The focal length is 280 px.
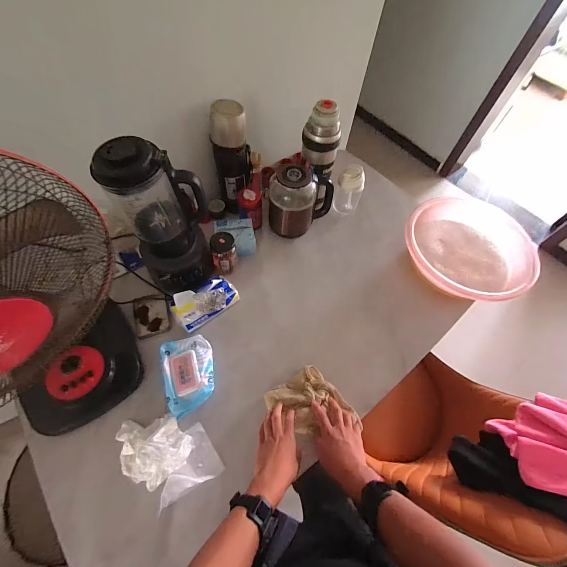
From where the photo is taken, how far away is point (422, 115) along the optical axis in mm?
2033

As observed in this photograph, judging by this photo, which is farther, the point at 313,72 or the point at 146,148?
the point at 313,72

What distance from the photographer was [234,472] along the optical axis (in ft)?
2.00

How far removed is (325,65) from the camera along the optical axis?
1284 millimetres

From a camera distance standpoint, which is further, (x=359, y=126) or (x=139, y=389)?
(x=359, y=126)

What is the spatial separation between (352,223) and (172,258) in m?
0.60

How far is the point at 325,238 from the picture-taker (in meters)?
0.94

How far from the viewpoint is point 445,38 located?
1702 mm

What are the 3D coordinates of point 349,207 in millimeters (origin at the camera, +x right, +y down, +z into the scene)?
(228, -261, 982)

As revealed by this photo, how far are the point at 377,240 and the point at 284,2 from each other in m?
1.04

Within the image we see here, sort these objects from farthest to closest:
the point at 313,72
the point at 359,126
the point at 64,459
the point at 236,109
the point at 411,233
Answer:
1. the point at 359,126
2. the point at 313,72
3. the point at 411,233
4. the point at 236,109
5. the point at 64,459

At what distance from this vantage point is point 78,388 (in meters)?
0.62

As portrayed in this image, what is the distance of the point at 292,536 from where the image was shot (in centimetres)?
43.6

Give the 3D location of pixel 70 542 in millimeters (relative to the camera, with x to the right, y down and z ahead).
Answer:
(-405, 492, 539)

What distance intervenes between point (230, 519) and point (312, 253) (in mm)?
684

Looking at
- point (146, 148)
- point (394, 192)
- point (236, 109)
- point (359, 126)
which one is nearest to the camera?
point (146, 148)

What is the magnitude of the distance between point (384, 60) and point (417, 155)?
0.69 meters

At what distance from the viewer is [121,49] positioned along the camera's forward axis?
23.51 inches

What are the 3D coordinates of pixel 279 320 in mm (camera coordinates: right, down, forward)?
(-12, 109, 830)

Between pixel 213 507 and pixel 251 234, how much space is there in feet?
2.15

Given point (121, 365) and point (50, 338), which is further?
point (121, 365)

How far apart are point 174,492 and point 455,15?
2.50 meters

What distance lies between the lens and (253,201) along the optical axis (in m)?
0.85
